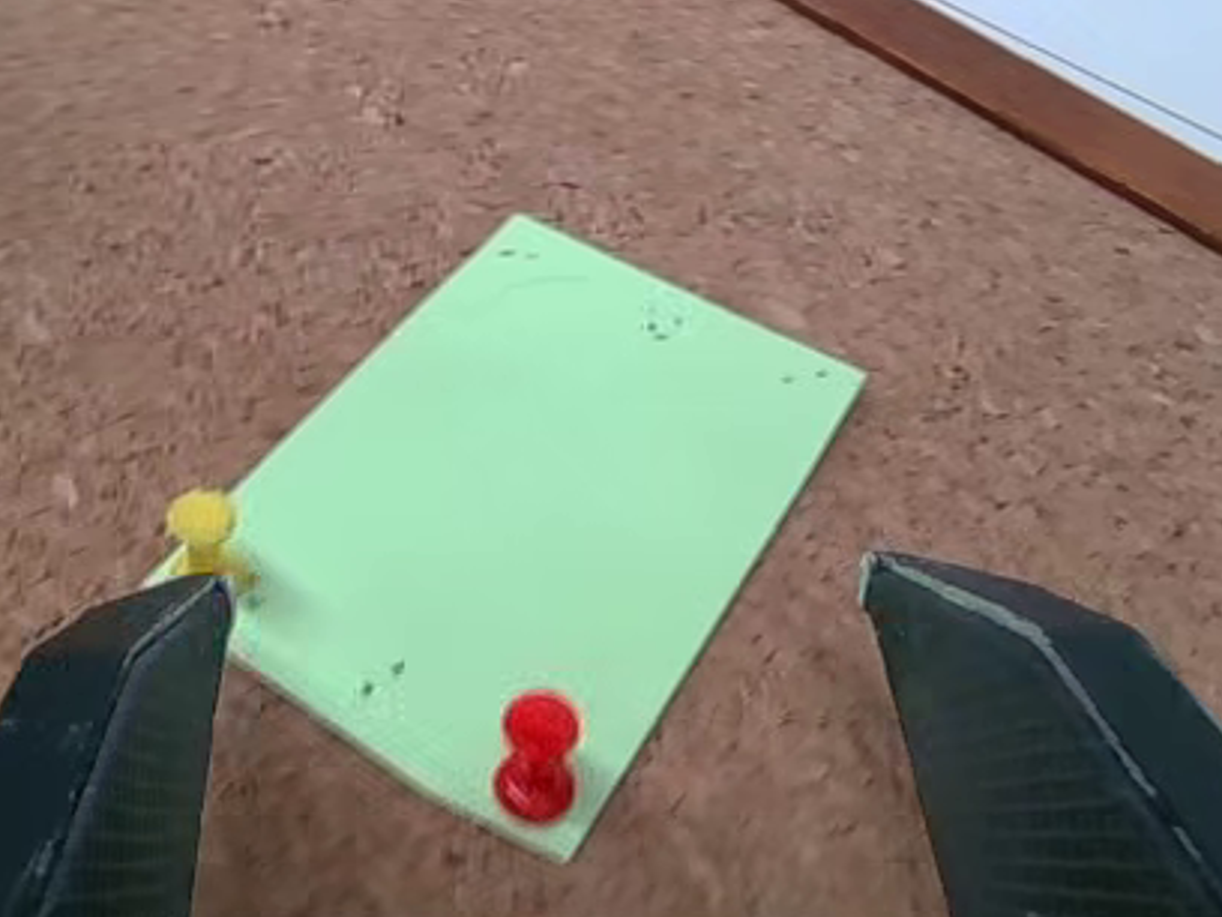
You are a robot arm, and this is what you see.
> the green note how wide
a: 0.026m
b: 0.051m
b: 0.051m
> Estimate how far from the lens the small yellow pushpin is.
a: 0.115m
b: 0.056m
a: 0.115m
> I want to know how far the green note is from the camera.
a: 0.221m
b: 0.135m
b: 0.135m
